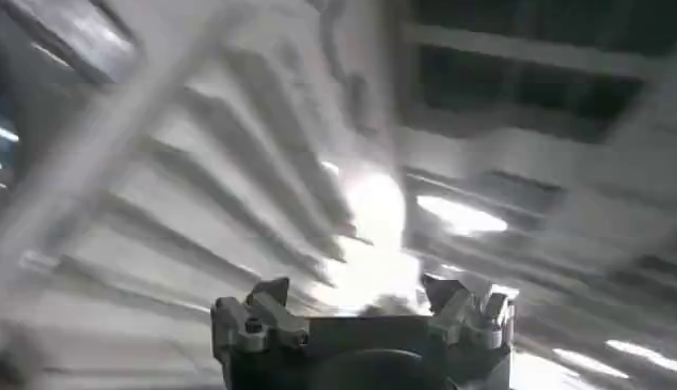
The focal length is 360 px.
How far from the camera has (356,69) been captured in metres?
3.354

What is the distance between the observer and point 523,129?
4178 millimetres

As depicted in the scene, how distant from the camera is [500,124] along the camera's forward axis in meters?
4.297

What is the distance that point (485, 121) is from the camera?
440.6 cm

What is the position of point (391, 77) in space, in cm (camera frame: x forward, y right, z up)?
(415.4, 62.1, 137.1)

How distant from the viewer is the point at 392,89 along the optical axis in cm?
428.2

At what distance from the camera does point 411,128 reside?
4787 mm

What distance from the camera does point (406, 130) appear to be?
4852mm

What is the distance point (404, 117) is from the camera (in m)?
4.788

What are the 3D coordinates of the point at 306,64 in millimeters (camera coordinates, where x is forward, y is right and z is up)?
(2670, -235, 974)

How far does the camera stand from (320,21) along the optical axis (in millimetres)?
2647

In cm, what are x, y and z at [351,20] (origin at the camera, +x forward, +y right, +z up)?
(301.8, 11.5, 147.5)
